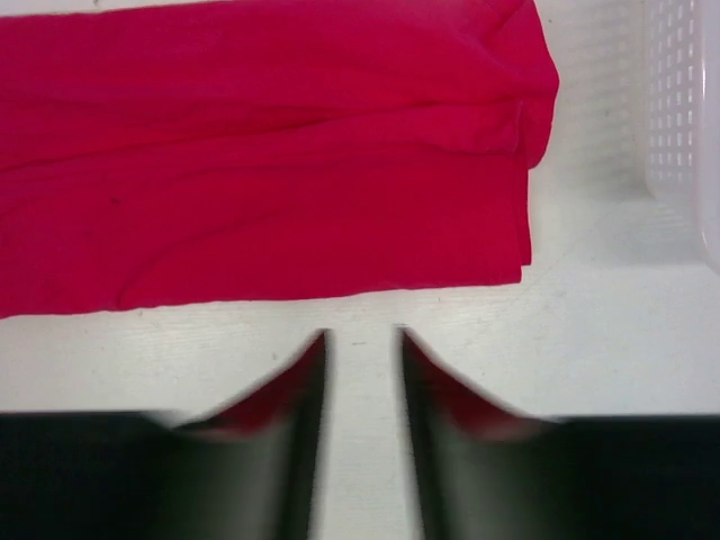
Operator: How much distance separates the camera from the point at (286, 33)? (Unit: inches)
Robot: 11 in
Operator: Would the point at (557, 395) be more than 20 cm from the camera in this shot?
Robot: yes
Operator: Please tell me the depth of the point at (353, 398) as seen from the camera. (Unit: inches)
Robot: 13 in
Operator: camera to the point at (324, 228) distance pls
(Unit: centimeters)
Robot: 29 cm
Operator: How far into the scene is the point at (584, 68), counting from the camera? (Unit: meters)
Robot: 0.28 m
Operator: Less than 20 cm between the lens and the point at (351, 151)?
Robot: no
